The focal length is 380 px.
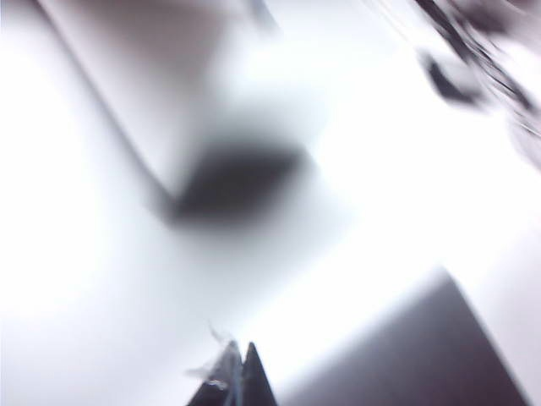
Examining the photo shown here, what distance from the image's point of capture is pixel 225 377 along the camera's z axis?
0.083 metres

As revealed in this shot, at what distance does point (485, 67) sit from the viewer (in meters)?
0.820

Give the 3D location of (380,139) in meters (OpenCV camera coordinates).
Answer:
(0.134, -0.084, 0.499)

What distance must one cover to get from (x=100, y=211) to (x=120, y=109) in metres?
0.082

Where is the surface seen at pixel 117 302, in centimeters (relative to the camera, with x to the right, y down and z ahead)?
(-10.0, 6.1, 24.0)

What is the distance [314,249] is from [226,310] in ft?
0.355

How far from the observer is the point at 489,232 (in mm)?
552

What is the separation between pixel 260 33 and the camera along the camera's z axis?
1.440ft

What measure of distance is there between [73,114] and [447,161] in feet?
1.655

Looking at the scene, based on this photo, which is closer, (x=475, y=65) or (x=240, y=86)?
(x=240, y=86)

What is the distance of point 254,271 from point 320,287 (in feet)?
0.219

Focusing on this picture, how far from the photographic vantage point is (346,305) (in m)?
0.343

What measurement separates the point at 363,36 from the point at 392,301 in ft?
1.364

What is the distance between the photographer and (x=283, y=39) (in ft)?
1.515

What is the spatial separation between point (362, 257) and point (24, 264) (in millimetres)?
280

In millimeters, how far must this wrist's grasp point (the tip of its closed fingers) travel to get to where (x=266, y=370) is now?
198

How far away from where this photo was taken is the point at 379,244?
405mm

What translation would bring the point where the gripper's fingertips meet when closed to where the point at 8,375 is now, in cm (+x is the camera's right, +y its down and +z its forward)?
(-13.0, 5.1, 10.3)

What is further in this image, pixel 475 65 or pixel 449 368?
pixel 475 65

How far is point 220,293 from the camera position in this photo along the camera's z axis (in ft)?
0.919

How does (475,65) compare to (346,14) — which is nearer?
(346,14)

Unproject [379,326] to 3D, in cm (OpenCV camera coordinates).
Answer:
(9.4, 11.2, 35.4)

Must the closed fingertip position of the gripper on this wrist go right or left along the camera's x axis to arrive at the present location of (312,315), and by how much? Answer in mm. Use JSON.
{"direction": "right", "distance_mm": 38}

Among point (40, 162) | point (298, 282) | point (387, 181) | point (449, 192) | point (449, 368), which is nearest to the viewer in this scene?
point (40, 162)

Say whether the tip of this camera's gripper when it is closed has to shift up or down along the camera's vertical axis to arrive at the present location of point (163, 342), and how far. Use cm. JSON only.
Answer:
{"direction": "down", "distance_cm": 5.1}

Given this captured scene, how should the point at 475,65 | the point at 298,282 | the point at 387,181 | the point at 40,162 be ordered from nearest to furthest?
1. the point at 40,162
2. the point at 298,282
3. the point at 387,181
4. the point at 475,65

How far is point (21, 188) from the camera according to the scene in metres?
0.234
